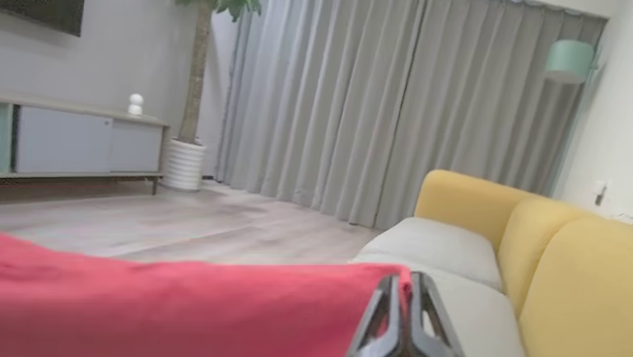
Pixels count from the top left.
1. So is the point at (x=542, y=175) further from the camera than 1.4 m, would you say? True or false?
True.
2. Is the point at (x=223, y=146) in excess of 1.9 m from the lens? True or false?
True.
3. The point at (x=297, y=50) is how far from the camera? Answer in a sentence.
I'd estimate 3.79 m.
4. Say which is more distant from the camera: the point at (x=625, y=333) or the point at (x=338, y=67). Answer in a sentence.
The point at (x=338, y=67) is the farther one.
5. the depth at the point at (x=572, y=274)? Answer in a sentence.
The point at (x=572, y=274) sits about 0.79 m away.
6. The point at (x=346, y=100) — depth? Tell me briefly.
Looks like 3.62 m.
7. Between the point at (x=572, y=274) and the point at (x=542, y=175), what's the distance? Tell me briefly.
2.50 m
